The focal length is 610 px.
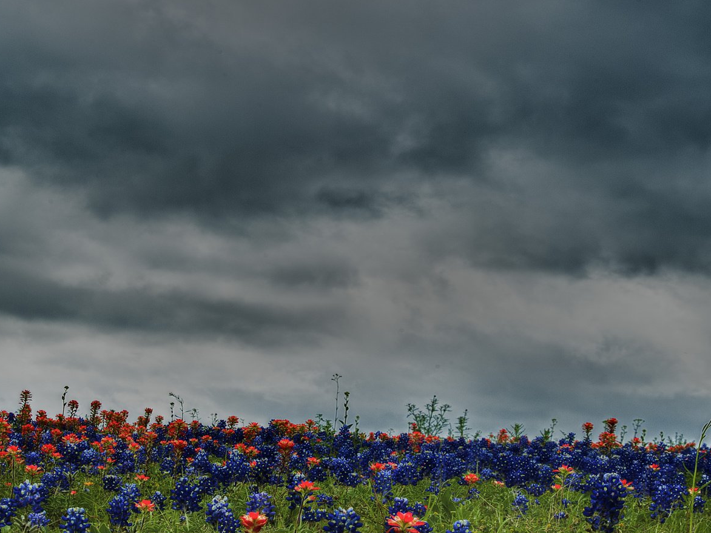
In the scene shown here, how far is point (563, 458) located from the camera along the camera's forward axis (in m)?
11.4

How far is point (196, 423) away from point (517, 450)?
7.42 metres

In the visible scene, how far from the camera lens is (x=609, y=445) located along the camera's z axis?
44.8 ft

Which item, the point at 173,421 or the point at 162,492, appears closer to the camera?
the point at 162,492

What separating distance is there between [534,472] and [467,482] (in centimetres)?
146

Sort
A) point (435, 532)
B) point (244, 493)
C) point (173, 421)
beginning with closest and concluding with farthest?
point (435, 532)
point (244, 493)
point (173, 421)

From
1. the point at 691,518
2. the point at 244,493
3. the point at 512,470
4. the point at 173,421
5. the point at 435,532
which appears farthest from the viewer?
the point at 173,421

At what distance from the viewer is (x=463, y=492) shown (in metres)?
9.88

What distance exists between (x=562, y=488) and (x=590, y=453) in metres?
6.29

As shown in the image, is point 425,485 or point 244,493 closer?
point 244,493

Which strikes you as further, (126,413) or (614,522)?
(126,413)

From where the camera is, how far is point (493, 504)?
876 centimetres

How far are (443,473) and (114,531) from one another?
538cm

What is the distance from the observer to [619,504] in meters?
5.78

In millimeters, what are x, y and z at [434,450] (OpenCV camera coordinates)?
(1646, 3903, 12718)

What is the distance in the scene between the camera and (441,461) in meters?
9.58

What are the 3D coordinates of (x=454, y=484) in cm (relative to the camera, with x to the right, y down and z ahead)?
(175, 390, 1077)

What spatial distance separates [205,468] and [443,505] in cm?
386

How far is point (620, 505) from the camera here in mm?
5754

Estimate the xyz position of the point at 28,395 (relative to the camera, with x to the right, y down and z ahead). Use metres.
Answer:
(-8.18, 3.25, 14.70)

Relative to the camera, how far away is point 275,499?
26.7 ft

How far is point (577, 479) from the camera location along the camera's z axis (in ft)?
31.8

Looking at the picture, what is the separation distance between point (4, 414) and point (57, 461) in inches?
177
